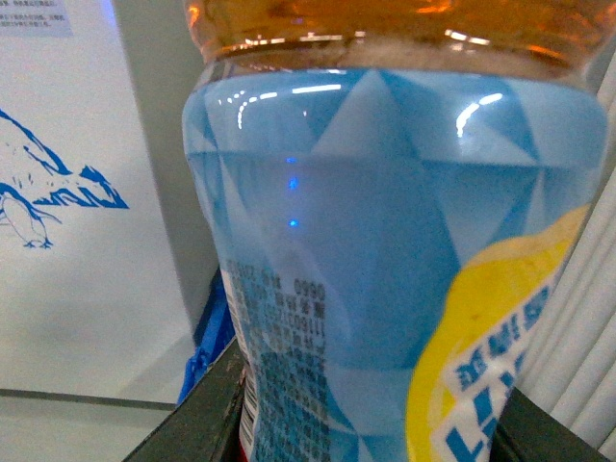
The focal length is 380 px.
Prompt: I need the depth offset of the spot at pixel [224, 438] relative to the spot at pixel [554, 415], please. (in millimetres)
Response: -370 millimetres

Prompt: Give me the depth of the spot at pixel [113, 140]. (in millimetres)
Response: 354 millimetres

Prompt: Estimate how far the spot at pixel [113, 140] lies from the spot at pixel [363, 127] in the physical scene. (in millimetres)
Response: 367 millimetres

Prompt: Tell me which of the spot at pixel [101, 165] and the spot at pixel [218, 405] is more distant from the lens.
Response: the spot at pixel [101, 165]

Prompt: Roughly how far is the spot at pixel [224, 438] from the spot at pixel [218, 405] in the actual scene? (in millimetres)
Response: 6 millimetres

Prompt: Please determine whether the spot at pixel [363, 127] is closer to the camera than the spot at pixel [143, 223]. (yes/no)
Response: yes

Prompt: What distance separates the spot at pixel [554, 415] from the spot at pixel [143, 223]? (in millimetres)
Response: 509 millimetres

